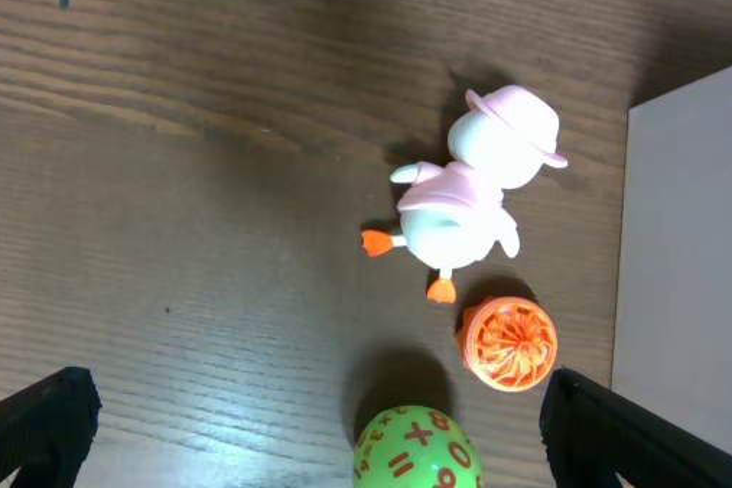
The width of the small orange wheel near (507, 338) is 2.1 inches.
